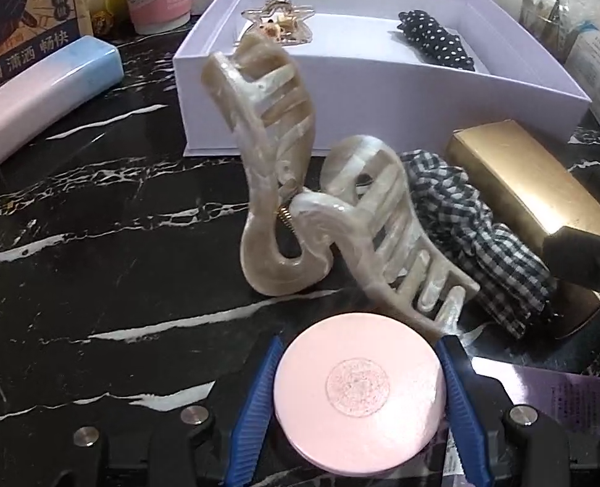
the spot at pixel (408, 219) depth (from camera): 12.7 cm
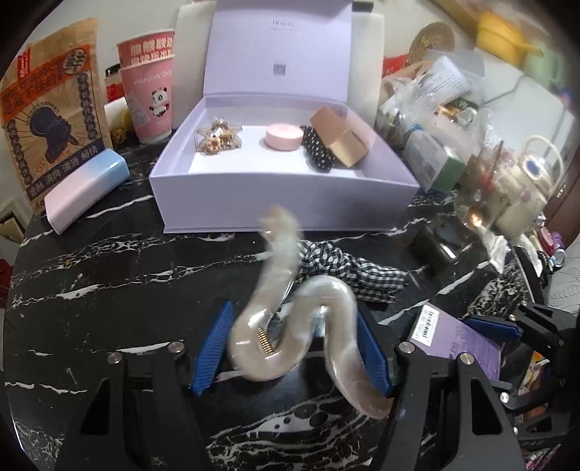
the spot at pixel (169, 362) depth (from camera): 6.3 cm
